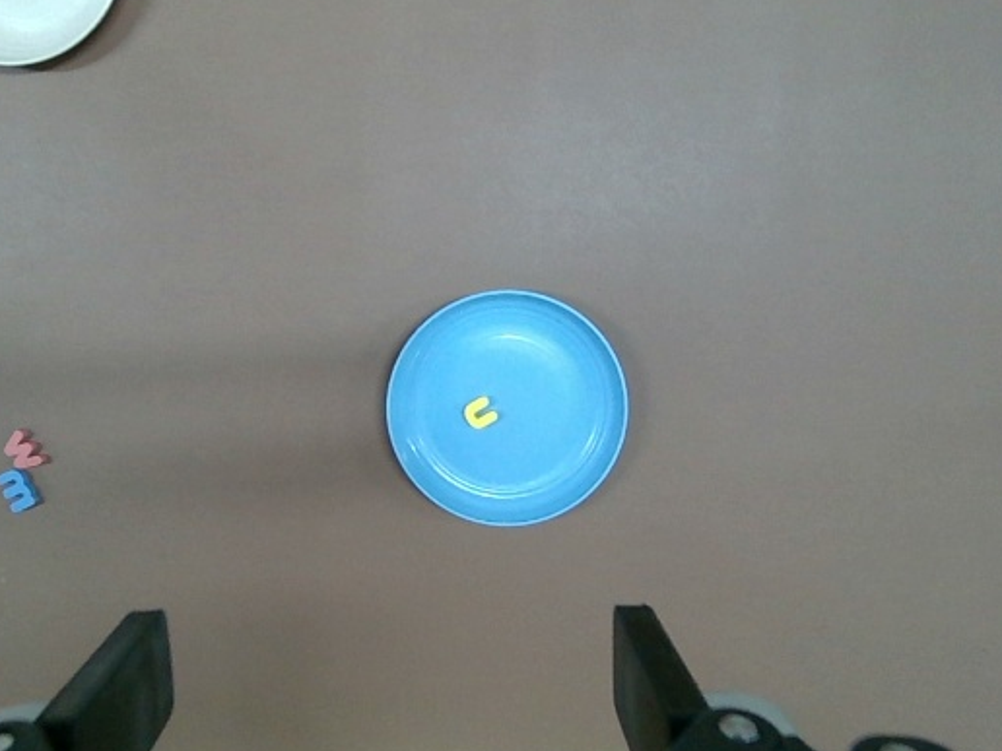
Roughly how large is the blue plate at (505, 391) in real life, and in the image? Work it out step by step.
True size ≈ 19.7 cm
Edge pixels: (387, 408), (626, 408)
Apparent size = 626 - 387 = 239 px
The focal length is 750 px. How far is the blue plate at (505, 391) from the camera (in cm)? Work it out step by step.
Distance from the camera = focal length × true size / apparent size = 750 × 19.7 / 239 = 61.8 cm
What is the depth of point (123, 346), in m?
0.65
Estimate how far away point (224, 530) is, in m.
0.67
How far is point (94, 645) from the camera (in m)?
0.69
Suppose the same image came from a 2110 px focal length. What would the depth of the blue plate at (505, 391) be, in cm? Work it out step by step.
Distance from the camera = focal length × true size / apparent size = 2110 × 19.7 / 239 = 173.9 cm
